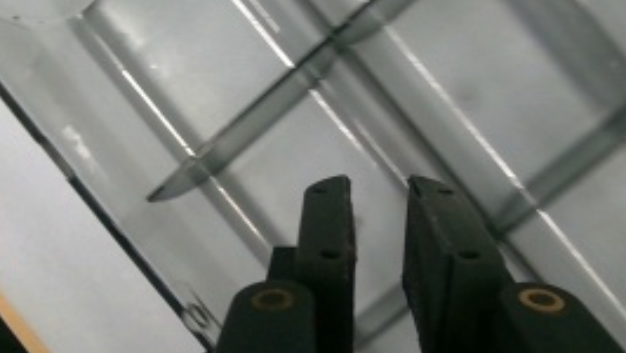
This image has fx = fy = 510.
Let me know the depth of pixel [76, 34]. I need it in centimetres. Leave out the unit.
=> 14.9
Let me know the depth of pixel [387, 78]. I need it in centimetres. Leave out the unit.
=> 13.6
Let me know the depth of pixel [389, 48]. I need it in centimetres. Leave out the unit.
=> 13.5
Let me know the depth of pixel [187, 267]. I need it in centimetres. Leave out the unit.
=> 14.7
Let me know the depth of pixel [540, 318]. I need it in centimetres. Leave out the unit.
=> 6.2
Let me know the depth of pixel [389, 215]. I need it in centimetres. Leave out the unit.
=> 13.8
